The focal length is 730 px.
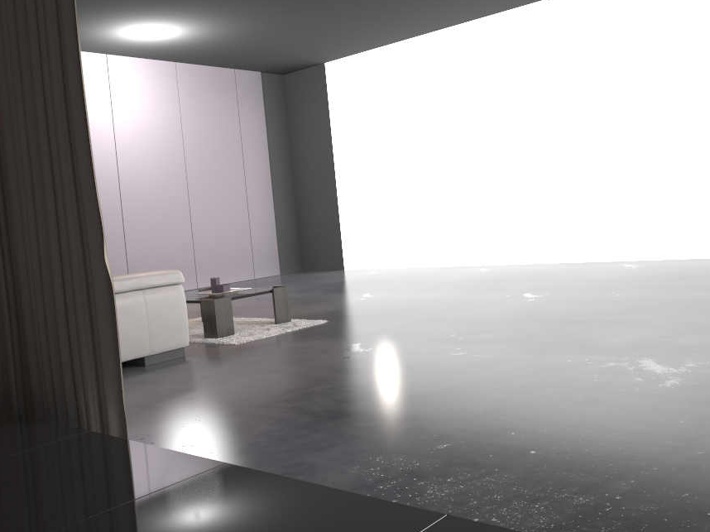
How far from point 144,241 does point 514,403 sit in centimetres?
715

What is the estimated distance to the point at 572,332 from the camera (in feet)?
13.5

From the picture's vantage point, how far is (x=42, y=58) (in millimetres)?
2070

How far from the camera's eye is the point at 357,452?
2383mm

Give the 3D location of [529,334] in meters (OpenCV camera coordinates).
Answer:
(0.98, 0.38, 4.15)

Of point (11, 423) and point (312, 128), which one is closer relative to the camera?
point (11, 423)

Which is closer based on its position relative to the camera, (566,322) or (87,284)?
(87,284)

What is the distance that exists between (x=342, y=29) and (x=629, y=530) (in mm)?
7796

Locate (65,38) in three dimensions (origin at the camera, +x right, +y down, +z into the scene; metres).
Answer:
(-0.77, -0.61, 1.93)

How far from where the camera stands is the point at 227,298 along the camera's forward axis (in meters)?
5.10

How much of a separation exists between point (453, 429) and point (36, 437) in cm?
134

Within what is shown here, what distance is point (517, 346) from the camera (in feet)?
12.7

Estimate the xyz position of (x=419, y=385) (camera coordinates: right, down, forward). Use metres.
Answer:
(0.28, 0.52, 3.20)

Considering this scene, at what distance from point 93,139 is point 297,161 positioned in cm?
328

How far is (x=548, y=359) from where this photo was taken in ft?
11.4

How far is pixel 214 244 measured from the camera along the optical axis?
32.6ft

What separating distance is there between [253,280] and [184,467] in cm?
881

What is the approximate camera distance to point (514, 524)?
175 centimetres

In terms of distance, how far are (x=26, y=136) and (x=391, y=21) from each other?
22.7 feet

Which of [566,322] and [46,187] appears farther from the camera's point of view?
[566,322]

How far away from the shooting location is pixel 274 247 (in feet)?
35.3

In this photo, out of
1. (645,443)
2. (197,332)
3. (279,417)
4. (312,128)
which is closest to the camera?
(645,443)

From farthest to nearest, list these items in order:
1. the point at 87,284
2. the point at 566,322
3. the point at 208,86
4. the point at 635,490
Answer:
the point at 208,86, the point at 566,322, the point at 87,284, the point at 635,490
